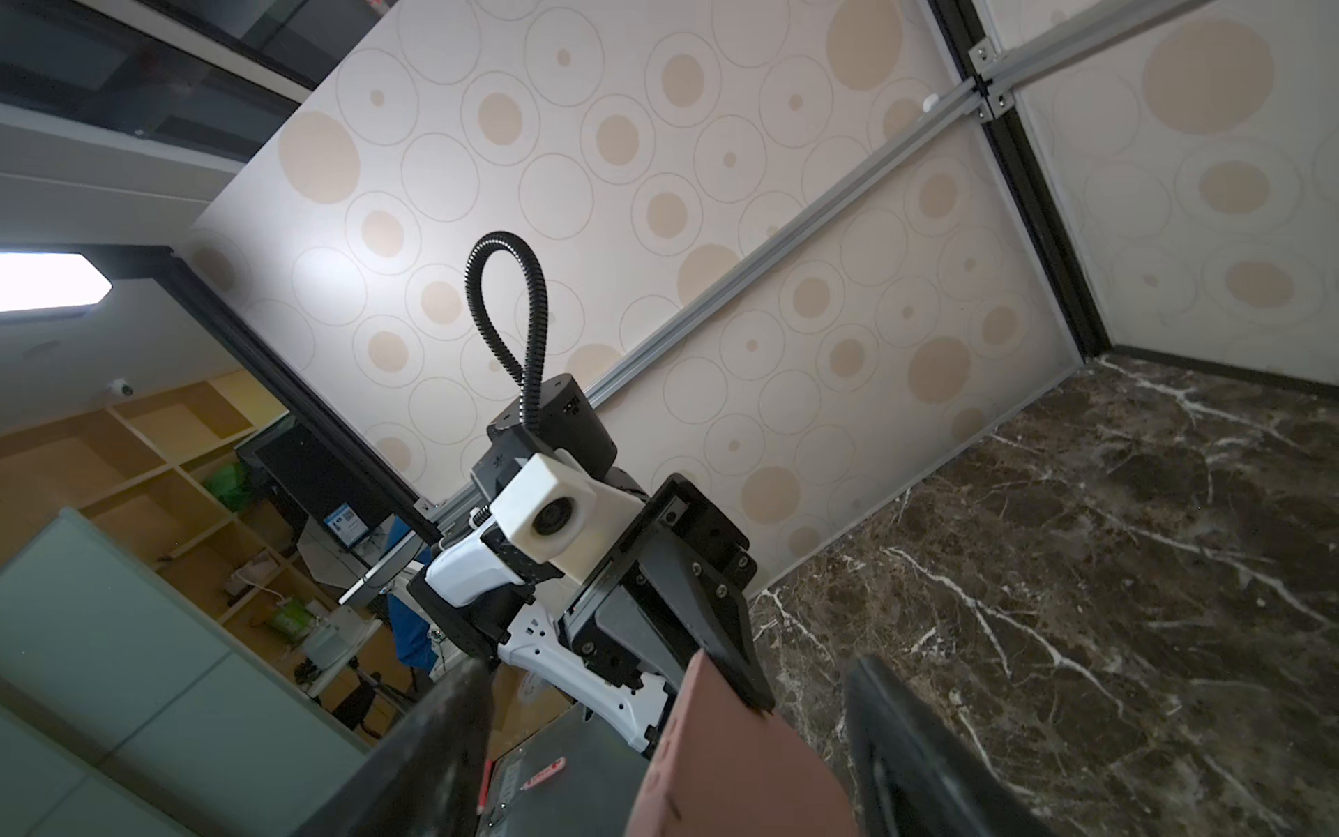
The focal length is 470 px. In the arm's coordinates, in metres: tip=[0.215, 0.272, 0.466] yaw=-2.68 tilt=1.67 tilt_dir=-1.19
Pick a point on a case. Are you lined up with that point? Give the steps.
Case: pixel (731, 768)
Spot straight below the gripper: below the image
Gap right in the image ~ -0.011 m
Gap up in the image ~ 0.013 m
Image right, in the arm's axes = (cos(yaw), sin(yaw)) = (cos(-2.68), sin(-2.68)) = (-0.895, -0.445)
Image up, in the arm's axes = (-sin(yaw), cos(yaw)) = (0.445, -0.895)
Move = gap right * image right + gap up * image up = -0.011 * (-0.895, -0.445) + 0.013 * (0.445, -0.895) = (0.016, -0.007) m
Goal = tip + move = (0.215, 0.272) + (0.016, -0.007) = (0.231, 0.265) m
Distance to move = sqrt(0.016**2 + (-0.007)**2) = 0.017 m
Lined up (within 0.02 m)? 0.017 < 0.02, so yes
